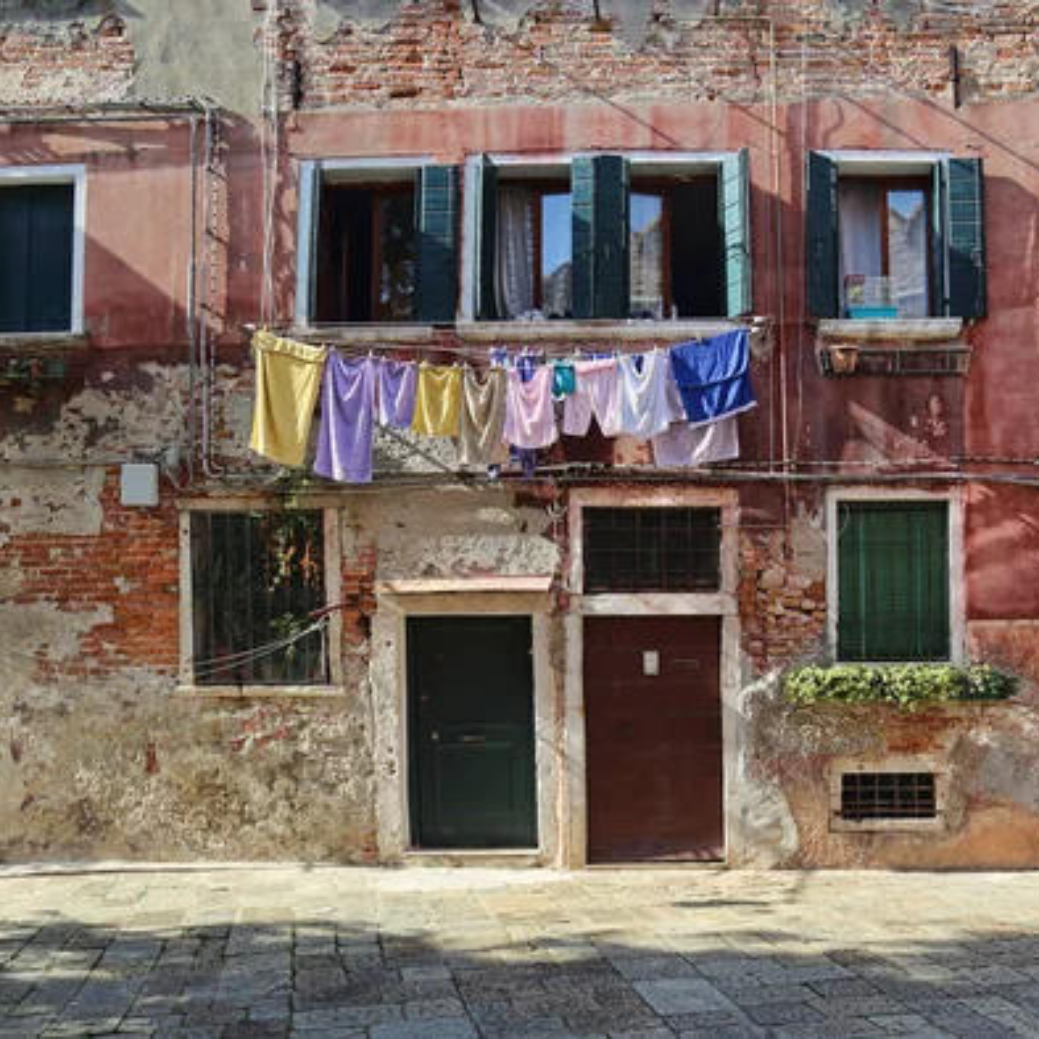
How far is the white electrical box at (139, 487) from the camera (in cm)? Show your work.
Opposite edges: (139, 462), (139, 508)
True size ≈ 34.2 cm
Apparent size = 508 − 462 = 46 px
Focal length ≈ 1220 px
Distance = focal length × true size / apparent size = 1220 × 34.2 / 46 = 907.0 cm
